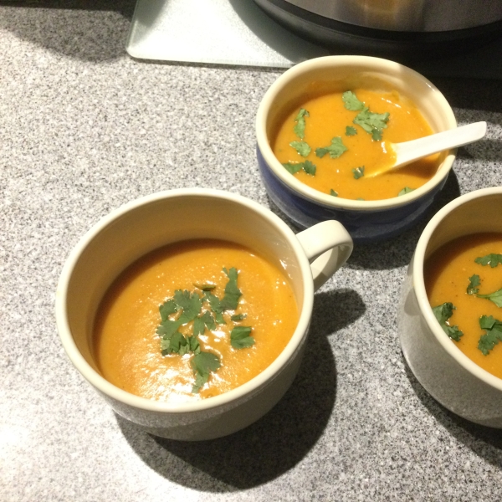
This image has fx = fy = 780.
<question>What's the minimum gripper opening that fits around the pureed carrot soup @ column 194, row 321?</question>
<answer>0.100 metres</answer>
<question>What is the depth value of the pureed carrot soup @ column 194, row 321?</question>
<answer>0.378 metres</answer>
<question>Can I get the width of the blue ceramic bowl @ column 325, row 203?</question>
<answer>0.112 metres</answer>
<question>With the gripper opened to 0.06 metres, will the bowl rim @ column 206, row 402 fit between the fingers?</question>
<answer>nope</answer>
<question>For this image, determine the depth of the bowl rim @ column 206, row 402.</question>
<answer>0.315 metres</answer>
